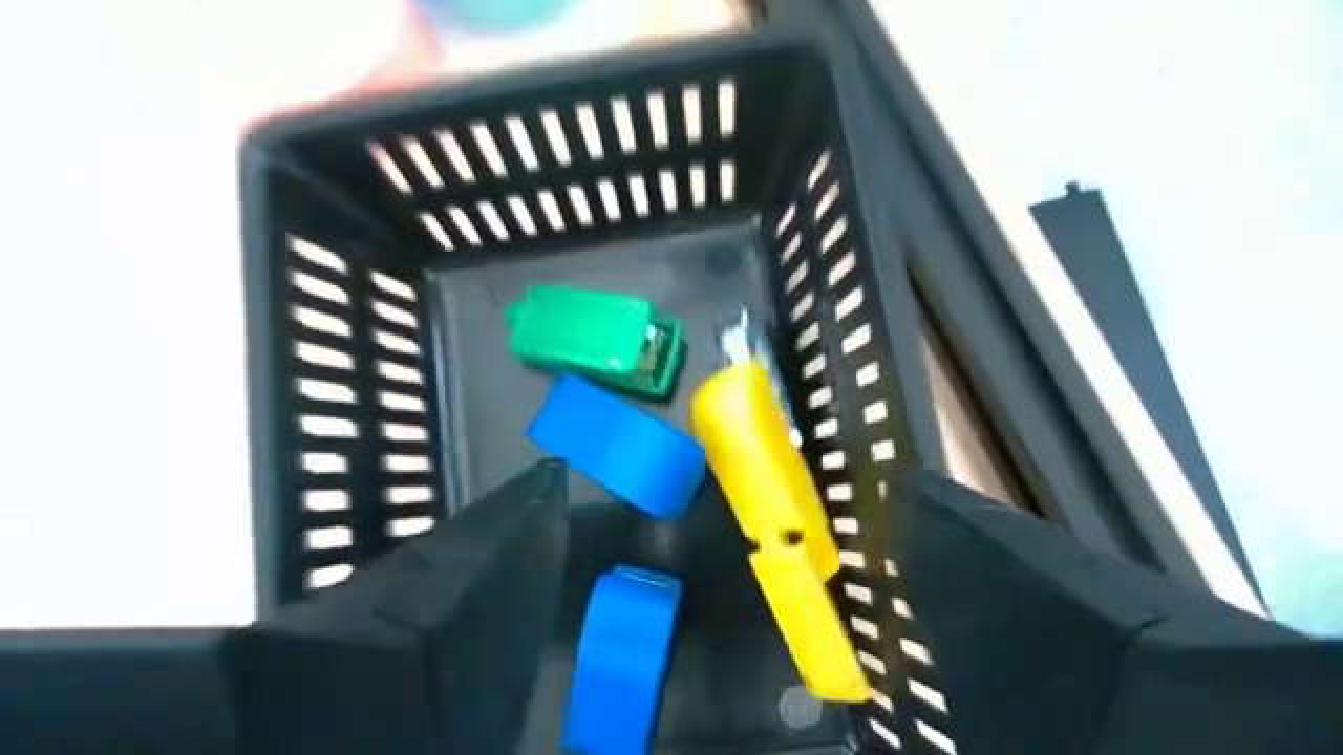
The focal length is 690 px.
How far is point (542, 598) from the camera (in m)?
0.091
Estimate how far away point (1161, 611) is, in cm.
6.2
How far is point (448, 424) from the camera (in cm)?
17.0
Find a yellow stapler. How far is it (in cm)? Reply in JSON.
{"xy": [775, 523], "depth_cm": 14.4}
